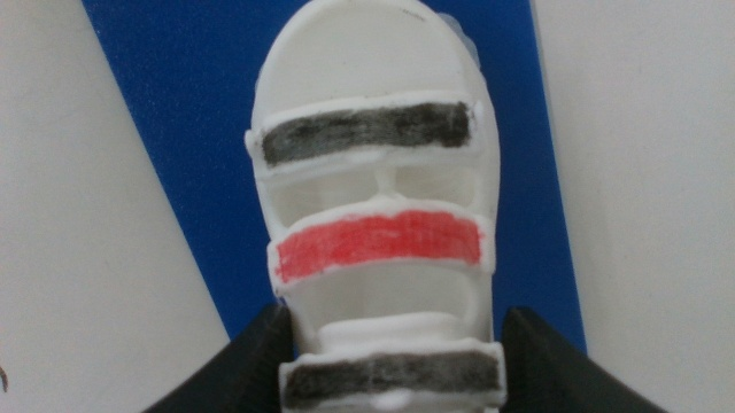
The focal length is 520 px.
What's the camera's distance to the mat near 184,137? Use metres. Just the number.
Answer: 0.128
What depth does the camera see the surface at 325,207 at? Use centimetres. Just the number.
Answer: 9.7
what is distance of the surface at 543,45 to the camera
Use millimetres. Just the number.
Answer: 126
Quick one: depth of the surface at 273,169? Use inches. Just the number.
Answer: 3.8
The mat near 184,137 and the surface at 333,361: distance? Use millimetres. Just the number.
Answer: 70
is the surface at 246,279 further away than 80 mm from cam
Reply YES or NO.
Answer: YES
